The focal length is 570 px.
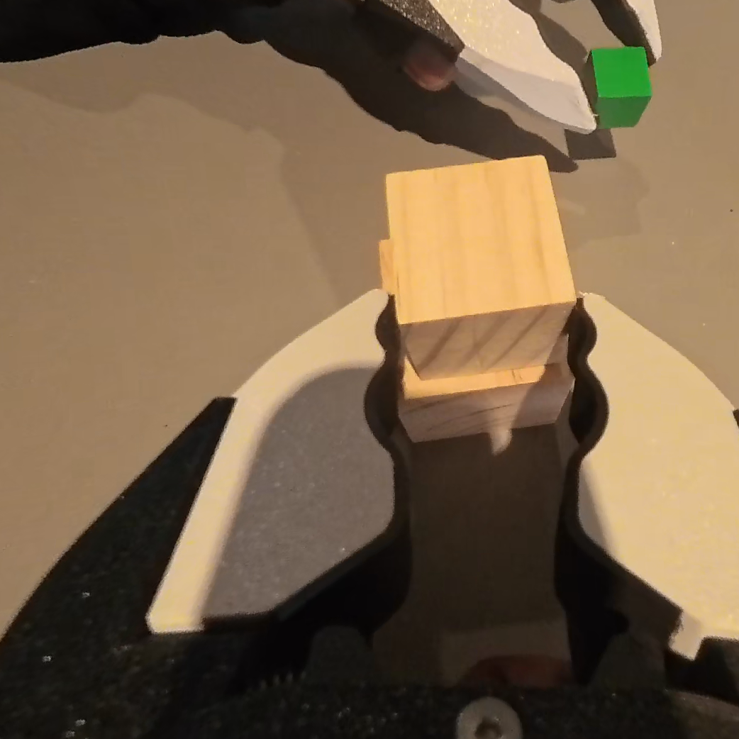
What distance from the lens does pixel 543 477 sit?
18.8cm

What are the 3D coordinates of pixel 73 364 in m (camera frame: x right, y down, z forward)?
(-0.102, -0.004, 0.237)

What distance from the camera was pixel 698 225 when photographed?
0.205 m

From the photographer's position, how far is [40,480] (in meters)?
0.223

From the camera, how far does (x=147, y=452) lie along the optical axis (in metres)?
0.219

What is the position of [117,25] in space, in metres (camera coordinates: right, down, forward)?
(-0.109, -0.159, 0.281)

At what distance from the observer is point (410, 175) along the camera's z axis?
0.432 ft

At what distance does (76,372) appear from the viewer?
0.772 feet

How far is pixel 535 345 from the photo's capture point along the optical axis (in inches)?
5.34

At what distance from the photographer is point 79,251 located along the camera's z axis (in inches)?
9.98

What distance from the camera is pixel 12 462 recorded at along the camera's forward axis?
0.228m
